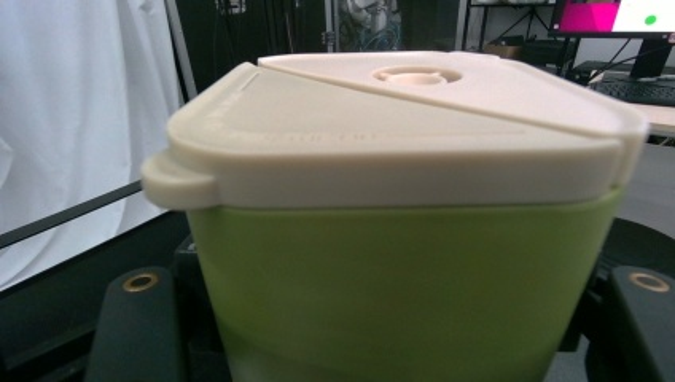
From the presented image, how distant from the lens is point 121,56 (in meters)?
1.35

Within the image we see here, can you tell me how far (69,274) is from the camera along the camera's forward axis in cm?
20.5

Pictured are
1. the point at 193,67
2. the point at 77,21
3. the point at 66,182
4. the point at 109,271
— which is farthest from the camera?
the point at 193,67

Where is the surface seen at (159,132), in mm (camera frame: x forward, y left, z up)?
(1556, 800, 259)

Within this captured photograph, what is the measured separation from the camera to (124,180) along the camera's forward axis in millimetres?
1455

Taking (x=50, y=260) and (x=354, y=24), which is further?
(x=354, y=24)

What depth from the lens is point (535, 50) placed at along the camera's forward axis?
2.37 meters

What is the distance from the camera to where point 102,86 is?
4.448ft

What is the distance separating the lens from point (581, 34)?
3.694 ft

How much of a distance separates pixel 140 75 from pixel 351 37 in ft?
4.53

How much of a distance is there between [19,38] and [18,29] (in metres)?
0.03

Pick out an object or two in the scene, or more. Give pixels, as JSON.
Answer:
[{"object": "cream lid", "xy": [382, 134]}, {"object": "green container", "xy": [398, 287]}]

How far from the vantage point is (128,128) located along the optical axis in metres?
1.42

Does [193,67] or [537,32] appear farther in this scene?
[537,32]

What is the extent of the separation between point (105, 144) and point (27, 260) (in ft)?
1.72

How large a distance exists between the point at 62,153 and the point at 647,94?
2.01m

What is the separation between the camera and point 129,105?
1421 millimetres

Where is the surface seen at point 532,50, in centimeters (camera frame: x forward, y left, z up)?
(237.7, -135.2, 97.0)
